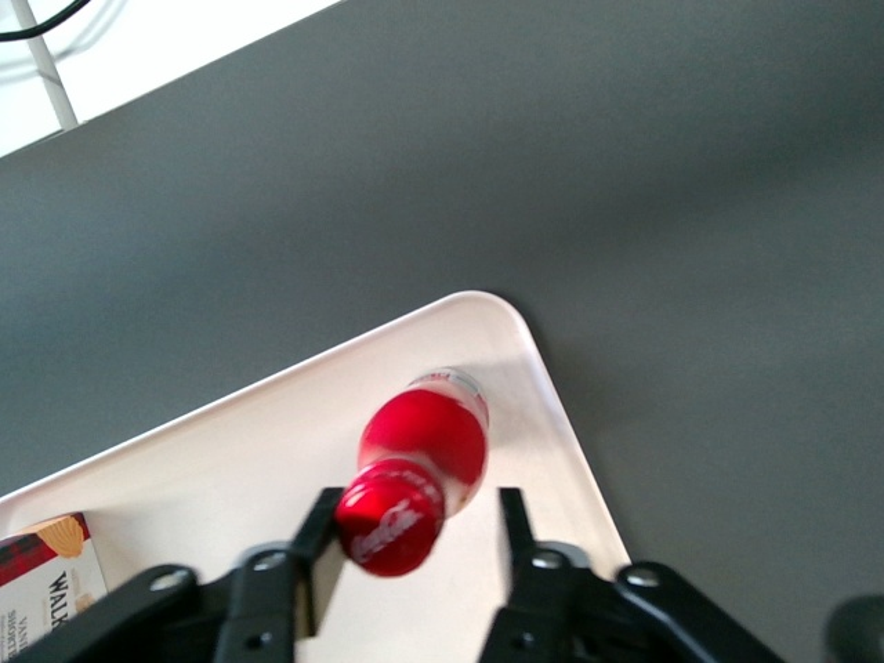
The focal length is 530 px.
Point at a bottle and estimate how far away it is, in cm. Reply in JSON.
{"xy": [424, 441], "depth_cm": 17.1}
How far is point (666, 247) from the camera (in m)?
0.304
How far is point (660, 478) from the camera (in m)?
0.306
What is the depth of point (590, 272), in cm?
30.7
